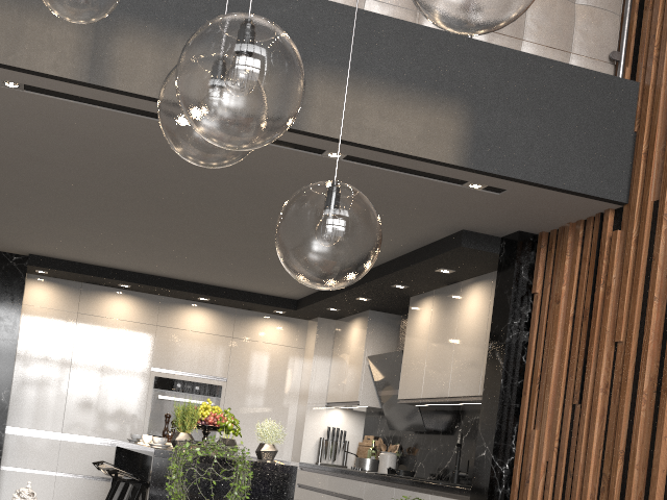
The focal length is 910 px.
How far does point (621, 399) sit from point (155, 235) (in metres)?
3.55

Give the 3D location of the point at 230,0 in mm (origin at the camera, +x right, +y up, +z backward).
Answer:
(-451, 1056, -4181)

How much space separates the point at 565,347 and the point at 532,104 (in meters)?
1.25

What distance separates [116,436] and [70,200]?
3122mm

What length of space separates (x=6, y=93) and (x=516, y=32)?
241cm

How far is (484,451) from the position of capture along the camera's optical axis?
5.19m

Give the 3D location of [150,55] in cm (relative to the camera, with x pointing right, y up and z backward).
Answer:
(-78, 81, -402)

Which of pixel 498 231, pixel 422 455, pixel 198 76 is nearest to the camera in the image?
pixel 198 76

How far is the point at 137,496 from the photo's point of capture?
18.0 ft

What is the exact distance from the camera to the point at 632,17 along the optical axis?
5035mm

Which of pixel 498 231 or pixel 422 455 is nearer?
pixel 498 231

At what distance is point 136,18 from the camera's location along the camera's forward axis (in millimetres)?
4027

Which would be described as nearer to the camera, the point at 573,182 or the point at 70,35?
the point at 70,35

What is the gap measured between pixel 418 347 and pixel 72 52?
12.3ft

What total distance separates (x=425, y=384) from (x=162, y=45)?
3.44 meters

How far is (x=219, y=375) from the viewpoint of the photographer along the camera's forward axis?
864 cm

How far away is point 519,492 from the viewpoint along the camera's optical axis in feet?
16.4

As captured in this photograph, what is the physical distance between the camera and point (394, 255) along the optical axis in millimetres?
6346

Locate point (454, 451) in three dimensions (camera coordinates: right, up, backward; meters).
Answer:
(0.93, -1.52, -6.86)

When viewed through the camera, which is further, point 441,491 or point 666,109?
point 441,491

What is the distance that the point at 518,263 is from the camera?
5.35 meters

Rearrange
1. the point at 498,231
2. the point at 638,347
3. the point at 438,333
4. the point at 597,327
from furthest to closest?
the point at 438,333, the point at 498,231, the point at 597,327, the point at 638,347

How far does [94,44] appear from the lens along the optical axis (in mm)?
3946
